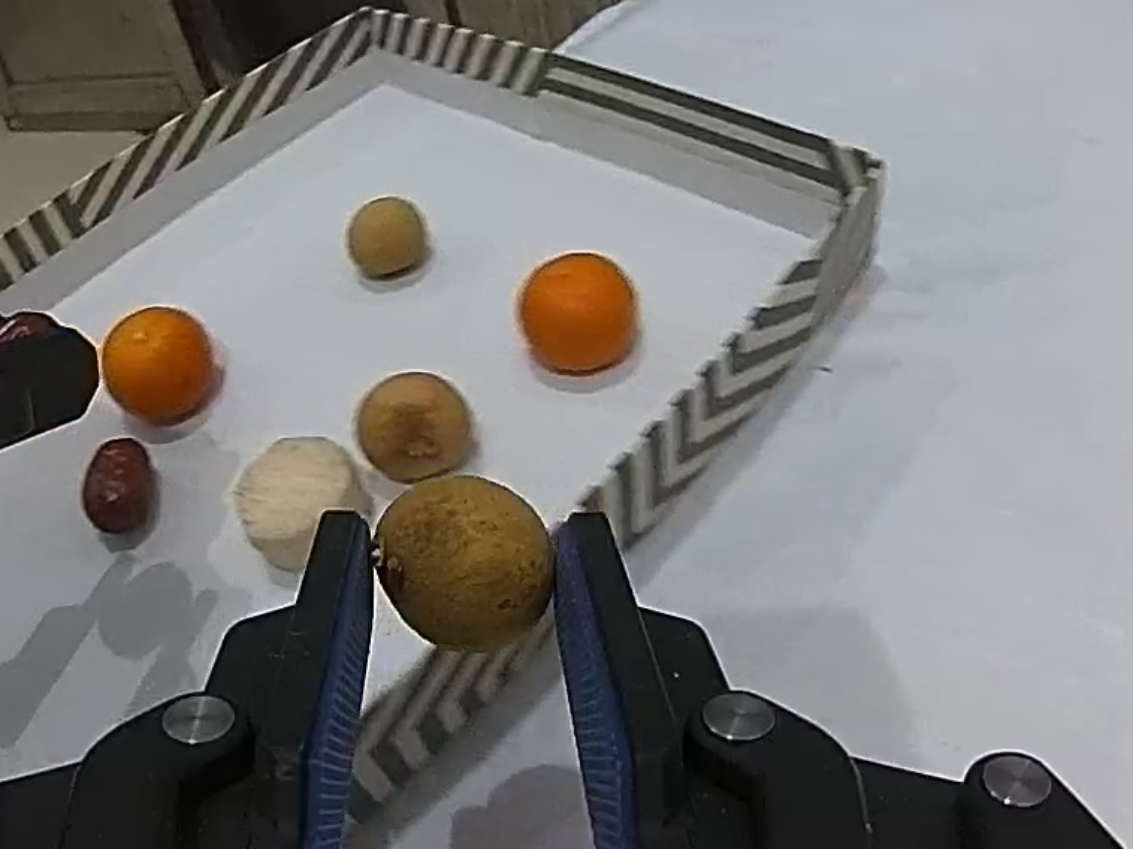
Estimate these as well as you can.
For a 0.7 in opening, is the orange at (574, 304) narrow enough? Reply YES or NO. NO
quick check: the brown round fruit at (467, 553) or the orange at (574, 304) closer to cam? brown round fruit
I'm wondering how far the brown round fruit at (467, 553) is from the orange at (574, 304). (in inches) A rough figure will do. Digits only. 5
